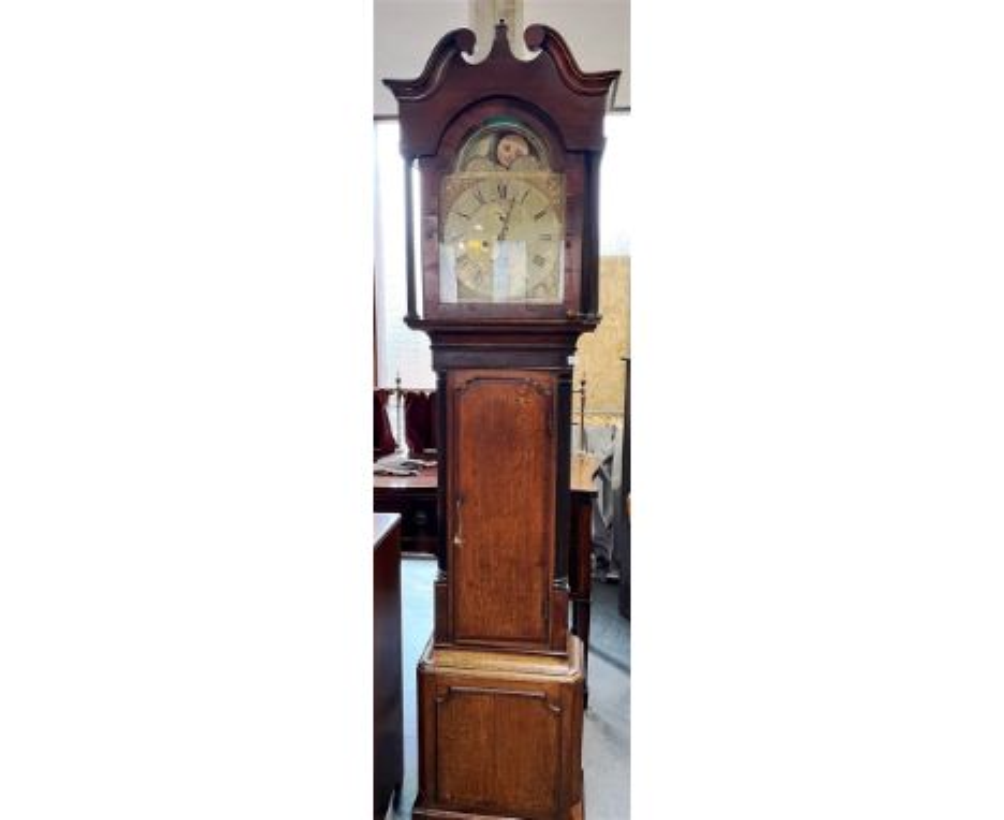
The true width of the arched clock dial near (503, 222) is 1.0 ft.
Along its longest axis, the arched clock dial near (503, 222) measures 1.5 ft.
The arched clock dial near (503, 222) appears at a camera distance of 7.5 ft.
